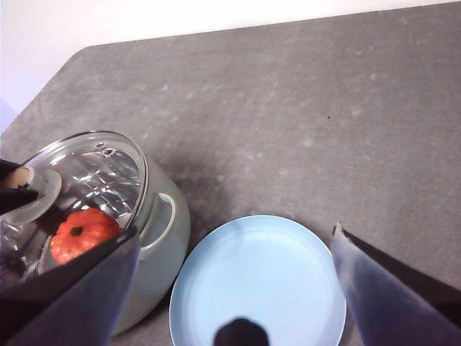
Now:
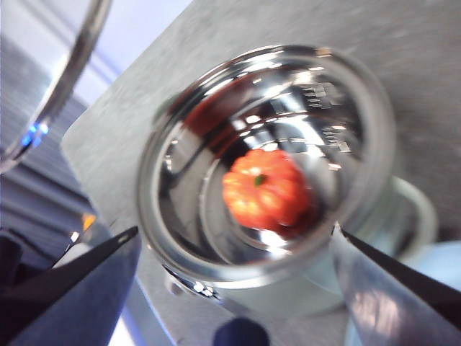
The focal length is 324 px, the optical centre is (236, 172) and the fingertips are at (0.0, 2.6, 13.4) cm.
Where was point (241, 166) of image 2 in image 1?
[63, 228]
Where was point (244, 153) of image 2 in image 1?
[65, 220]
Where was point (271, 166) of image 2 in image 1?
[85, 219]
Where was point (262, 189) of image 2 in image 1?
[80, 236]
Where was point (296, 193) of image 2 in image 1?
[107, 231]
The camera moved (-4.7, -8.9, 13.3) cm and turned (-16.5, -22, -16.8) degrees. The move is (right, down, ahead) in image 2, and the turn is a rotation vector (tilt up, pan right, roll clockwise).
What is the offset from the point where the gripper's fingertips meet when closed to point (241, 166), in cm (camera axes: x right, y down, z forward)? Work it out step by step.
Match in image 1: (63, 228)
Lens distortion: small
Corrected for the turn = (63, 228) rotated by (16.5, 22, 16.8) degrees = (205, 103)
Disparity in y = 103 − 166 = -63 px
Pixels from centre = 103 − 172 = -69 px
Depth = (focal length × move down − pixels from centre × move ahead) / disparity = (324 × (-8.9) − (-69) × 13.3) / (-63) = (-2883.6 − (-917.7)) / (-63) = -1965.9 / (-63) = 31.2 cm
Right of the camera = (x − centre x) × depth / focal length = (241 − 236) × 31.2 / 324 = 0.5 cm
Down from the camera = (y − centre y) × depth / focal length = (166 − 172) × 31.2 / 324 = -0.6 cm
Offset = (right, down, depth) − fingertips = (0.5, -0.6, 31.2) − (0.0, 2.6, 13.4) = (0.5, -3.2, 17.8) cm
Between the fingers? no
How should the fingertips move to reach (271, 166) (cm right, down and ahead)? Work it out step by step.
Match in image 1: (85, 219)
Lens distortion: small
Corrected for the turn = (85, 219) rotated by (16.5, 22, 16.8) degrees = (224, 100)
Disparity in y = 100 − 166 = -66 px
Pixels from centre = 100 − 172 = -72 px
Depth = (focal length × move down − pixels from centre × move ahead) / disparity = (324 × (-8.9) − (-72) × 13.3) / (-66) = (-2883.6 − (-957.6)) / (-66) = -1926 / (-66) = 29.2 cm
Right of the camera = (x − centre x) × depth / focal length = (271 − 236) × 29.2 / 324 = 3.2 cm
Down from the camera = (y − centre y) × depth / focal length = (166 − 172) × 29.2 / 324 = -0.5 cm
Offset = (right, down, depth) − fingertips = (3.2, -0.5, 29.2) − (0.0, 2.6, 13.4) = (3.2, -3.1, 15.8) cm
Between the fingers? no
